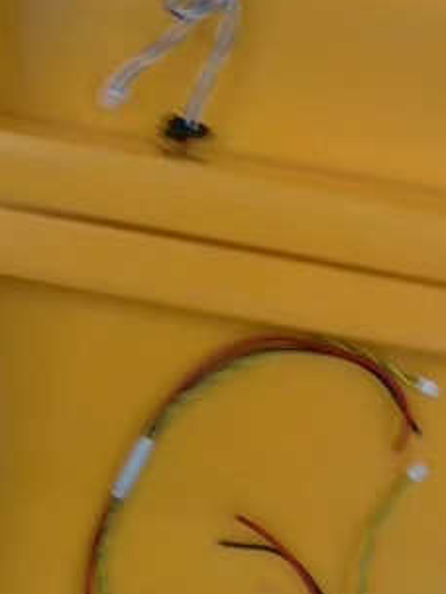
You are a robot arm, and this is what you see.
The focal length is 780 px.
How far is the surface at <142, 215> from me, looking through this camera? 179mm
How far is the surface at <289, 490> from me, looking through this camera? 254mm
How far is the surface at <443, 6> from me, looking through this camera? 230mm
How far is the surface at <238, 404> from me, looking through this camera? 250mm
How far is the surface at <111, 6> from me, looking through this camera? 232mm
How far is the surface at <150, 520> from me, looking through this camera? 257mm
